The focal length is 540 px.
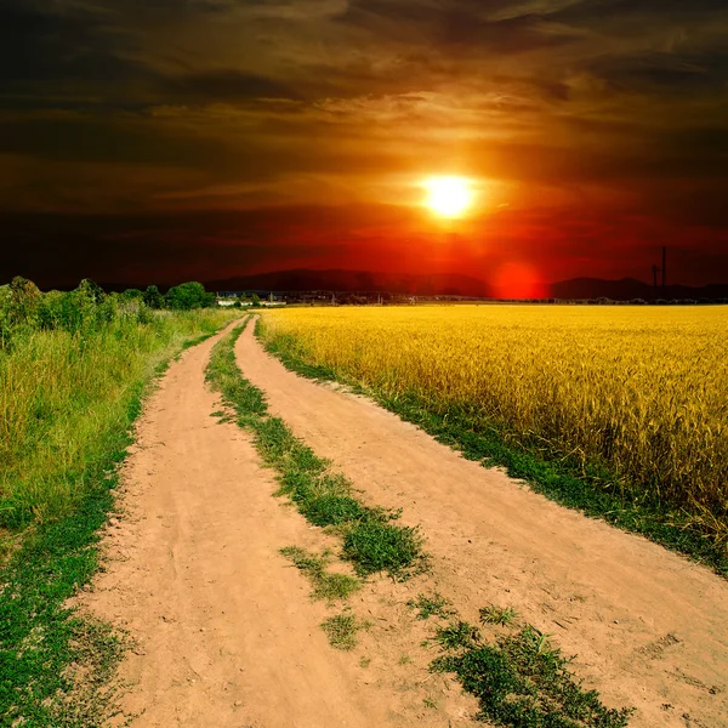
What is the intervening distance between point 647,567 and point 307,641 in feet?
11.8

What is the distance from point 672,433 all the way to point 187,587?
21.6ft

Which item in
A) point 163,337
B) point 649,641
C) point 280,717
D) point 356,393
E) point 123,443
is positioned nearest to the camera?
point 280,717

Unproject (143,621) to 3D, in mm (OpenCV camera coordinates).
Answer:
(-1886, 2208, 4656)

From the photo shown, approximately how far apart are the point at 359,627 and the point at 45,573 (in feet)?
10.7

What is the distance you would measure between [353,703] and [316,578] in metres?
1.69

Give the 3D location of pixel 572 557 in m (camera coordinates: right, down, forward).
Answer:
(2.23, 2.07, 5.82)

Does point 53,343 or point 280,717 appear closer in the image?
point 280,717

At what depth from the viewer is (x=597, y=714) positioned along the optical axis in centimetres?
362

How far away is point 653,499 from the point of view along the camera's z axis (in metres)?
7.03

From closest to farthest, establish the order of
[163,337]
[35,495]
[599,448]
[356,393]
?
[35,495] < [599,448] < [356,393] < [163,337]

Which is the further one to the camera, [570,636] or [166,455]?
[166,455]

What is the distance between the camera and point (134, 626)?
458 cm

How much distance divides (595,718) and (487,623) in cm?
117

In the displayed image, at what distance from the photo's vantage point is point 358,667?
13.3 feet

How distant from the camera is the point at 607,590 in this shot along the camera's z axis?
5.16 m

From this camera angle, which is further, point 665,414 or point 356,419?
point 356,419

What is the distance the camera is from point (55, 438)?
9055 mm

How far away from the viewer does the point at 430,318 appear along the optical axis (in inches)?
1967

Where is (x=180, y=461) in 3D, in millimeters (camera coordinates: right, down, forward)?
(-3178, 1688, 9398)

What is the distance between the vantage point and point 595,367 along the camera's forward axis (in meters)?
12.0

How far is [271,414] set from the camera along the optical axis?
12.7 metres

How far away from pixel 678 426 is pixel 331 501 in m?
5.09
